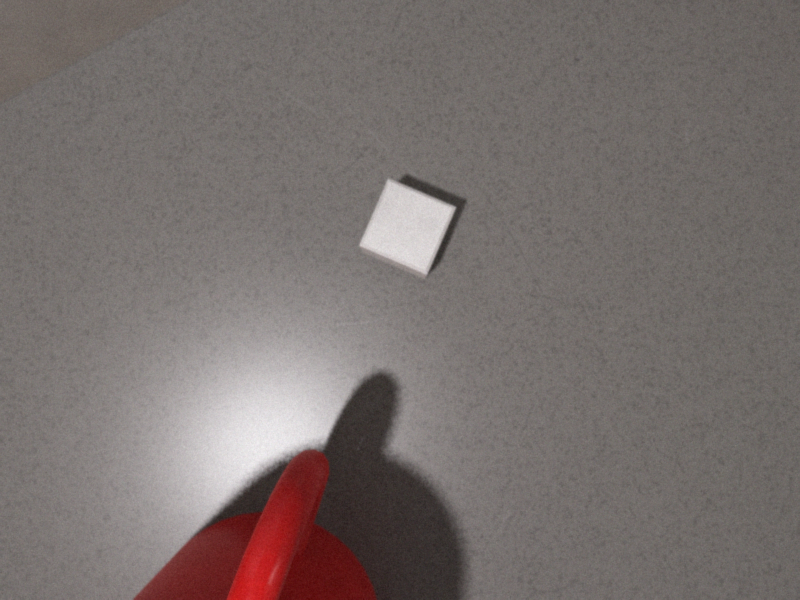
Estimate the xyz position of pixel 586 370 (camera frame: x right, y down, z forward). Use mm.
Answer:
(65, 25, 216)

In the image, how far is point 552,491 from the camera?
0.705 ft

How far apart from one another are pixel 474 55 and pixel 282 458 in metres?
0.157

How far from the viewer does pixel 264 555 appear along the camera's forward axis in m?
0.123

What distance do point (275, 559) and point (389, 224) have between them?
10.6cm

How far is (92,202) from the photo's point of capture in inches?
8.57

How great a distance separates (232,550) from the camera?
0.179m

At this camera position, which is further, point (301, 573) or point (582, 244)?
point (582, 244)

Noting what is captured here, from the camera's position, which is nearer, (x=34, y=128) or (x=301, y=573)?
(x=301, y=573)

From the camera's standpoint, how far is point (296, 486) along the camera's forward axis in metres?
0.138

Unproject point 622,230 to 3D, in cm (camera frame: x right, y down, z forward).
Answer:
(7.8, -2.4, 21.7)

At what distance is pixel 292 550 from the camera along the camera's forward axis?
127 mm

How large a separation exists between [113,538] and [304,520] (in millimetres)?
118

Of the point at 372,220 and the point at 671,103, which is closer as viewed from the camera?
the point at 372,220

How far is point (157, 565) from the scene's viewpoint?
214 millimetres

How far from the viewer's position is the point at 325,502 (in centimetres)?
21.5

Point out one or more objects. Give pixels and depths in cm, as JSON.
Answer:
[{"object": "block", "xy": [406, 228], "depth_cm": 19.4}]

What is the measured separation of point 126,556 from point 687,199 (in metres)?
0.232
